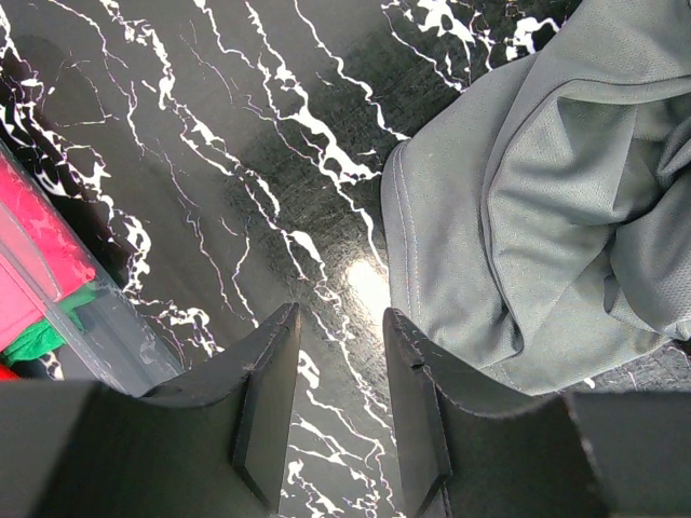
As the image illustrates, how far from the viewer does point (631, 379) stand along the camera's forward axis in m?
0.273

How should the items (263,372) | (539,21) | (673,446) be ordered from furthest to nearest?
(539,21) → (263,372) → (673,446)

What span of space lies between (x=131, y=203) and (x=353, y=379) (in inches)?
7.99

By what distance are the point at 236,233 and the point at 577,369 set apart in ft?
0.803

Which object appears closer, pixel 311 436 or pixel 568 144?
pixel 568 144

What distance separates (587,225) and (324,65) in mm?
184

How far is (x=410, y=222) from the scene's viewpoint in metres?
0.263

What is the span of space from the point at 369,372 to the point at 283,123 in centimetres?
18.0

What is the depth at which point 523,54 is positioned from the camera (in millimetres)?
242

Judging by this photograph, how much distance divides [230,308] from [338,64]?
0.180 meters

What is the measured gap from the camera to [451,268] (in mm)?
262

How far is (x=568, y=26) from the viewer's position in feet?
0.685

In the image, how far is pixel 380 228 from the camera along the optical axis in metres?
0.276

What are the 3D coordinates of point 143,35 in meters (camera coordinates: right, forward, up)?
(-0.133, 0.272, 0.149)

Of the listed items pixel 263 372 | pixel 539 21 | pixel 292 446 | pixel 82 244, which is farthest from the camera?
pixel 292 446

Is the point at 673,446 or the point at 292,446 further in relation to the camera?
the point at 292,446

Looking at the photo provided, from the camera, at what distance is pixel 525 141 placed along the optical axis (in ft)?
0.664

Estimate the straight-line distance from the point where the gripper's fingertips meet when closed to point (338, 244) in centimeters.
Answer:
13.7

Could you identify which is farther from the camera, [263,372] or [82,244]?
[82,244]

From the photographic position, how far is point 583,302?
26.6 cm

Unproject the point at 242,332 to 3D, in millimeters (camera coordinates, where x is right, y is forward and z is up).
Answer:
(-77, 308, -51)

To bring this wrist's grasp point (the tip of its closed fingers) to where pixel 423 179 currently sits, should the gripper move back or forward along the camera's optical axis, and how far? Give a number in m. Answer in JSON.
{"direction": "forward", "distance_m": 0.096}

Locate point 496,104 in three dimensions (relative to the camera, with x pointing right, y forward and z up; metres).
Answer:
(0.079, 0.223, 0.085)

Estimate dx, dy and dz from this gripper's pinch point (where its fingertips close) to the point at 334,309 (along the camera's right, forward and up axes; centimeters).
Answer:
(-0.7, 14.4, -1.3)

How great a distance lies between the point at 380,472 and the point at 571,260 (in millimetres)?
204

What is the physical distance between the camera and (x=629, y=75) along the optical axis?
197mm

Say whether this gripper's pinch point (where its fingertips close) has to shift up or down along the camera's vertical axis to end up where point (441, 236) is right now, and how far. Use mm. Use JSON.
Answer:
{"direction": "up", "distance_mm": 35}
